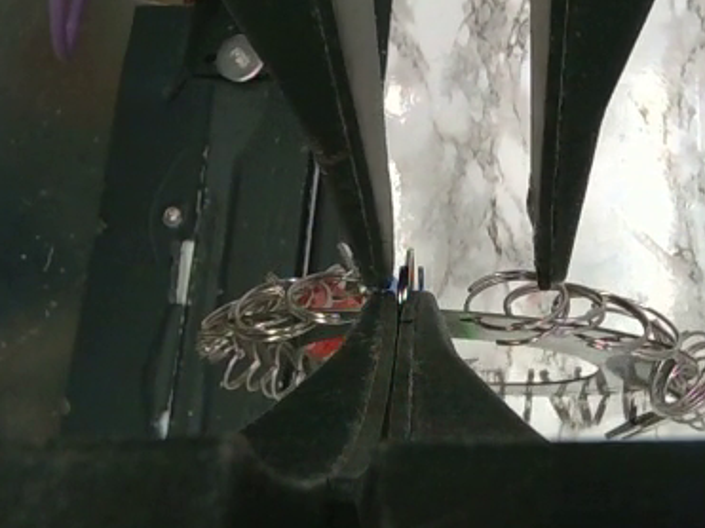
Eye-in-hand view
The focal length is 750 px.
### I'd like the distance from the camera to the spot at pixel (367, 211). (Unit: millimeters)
About 125 mm from the camera.

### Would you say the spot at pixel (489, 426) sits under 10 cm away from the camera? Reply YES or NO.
YES

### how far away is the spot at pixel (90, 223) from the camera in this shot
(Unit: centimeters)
45.2 cm.

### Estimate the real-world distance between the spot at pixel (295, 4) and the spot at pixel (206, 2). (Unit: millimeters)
389 mm

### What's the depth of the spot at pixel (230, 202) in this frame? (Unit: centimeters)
Roughly 43.3 cm.

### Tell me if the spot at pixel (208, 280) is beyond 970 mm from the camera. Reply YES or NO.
NO

